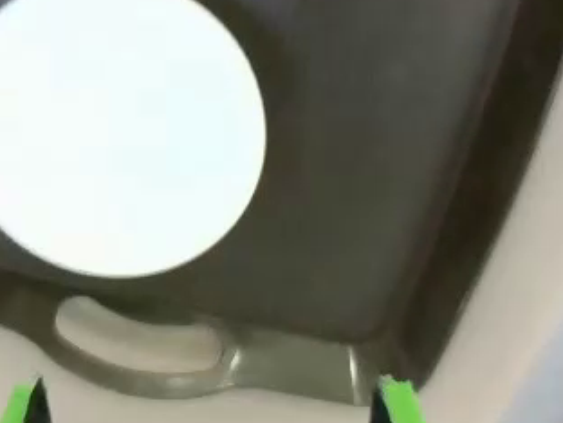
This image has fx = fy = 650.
Which one is less deep in the scene, the white bowl located at (109, 123) or the surface at (224, 310)? -> white bowl located at (109, 123)
Estimate the distance between the camera and the surface at (221, 378). In centimetres, please. Just the number. -> 31.0
The surface at (540, 150) — depth, in centimetres? Just the number. -> 29.1
the depth at the surface at (74, 230), in centimetres? Just the number. -> 23.2
Work out how far the white bowl located at (109, 123) is from the surface at (74, 230). In centimetres, please. Just the number. -> 4.5
The surface at (36, 161) from the surface at (540, 150), distance, in centimetres? Just the number. -> 22.0
What distance separates the surface at (130, 75) from the camera, in centimetres? Just the number. -> 20.8
